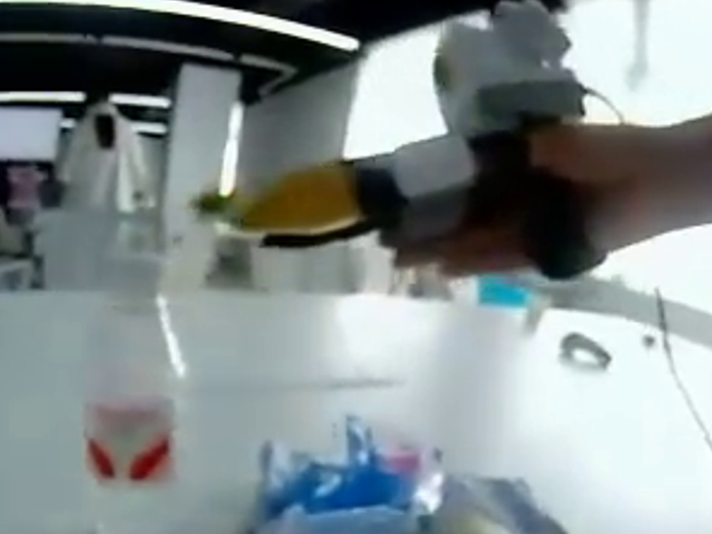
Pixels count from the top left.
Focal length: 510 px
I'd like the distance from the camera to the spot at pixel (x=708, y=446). approximately 0.583 meters
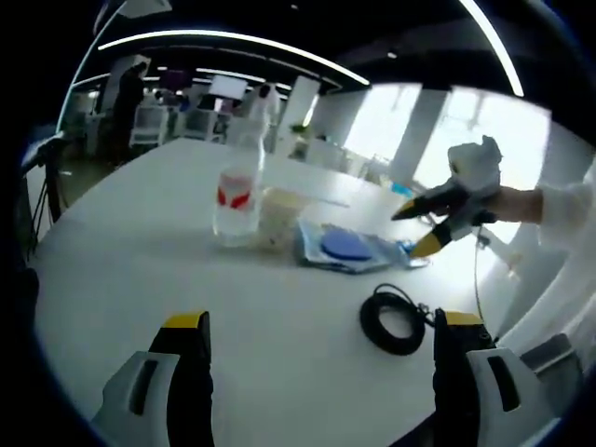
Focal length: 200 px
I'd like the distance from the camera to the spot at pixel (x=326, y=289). approximately 0.267 meters
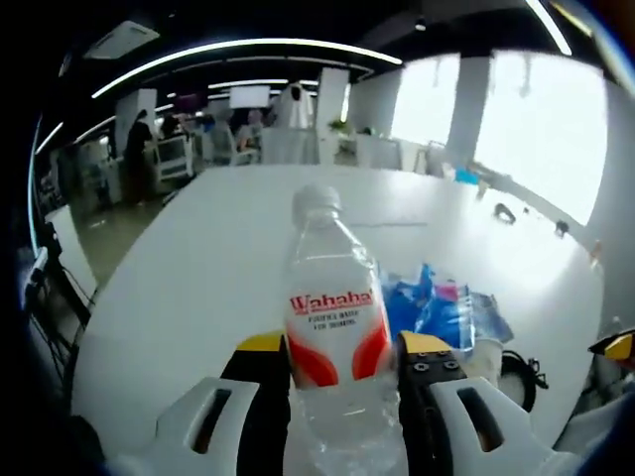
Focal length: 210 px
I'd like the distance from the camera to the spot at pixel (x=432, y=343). approximately 0.085 meters
